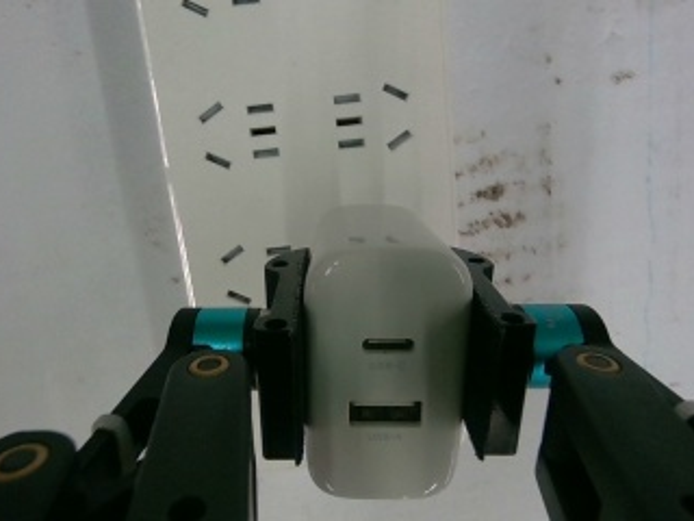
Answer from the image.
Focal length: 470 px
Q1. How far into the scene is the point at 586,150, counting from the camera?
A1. Roughly 17.5cm

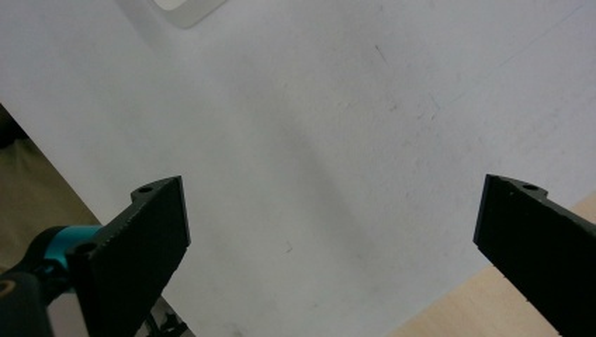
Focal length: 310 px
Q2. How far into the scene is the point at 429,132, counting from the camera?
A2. Roughly 22.1cm

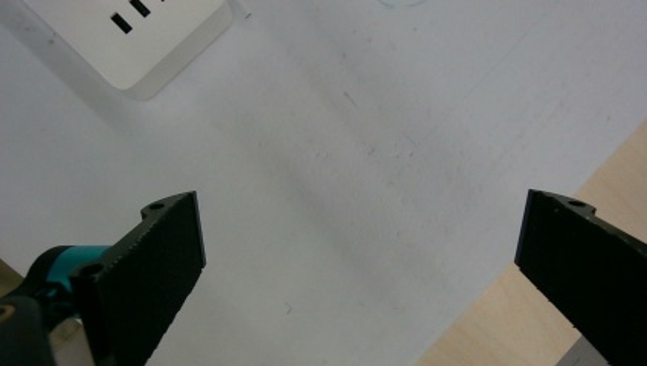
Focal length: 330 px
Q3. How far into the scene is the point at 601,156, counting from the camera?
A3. Roughly 26.6cm

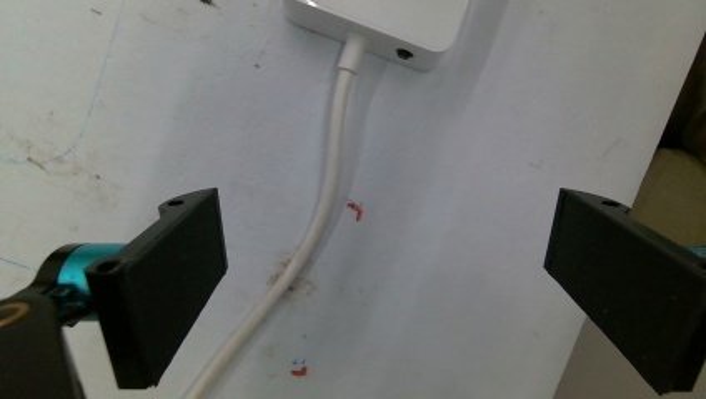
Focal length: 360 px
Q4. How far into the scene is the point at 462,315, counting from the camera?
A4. Roughly 20.3cm

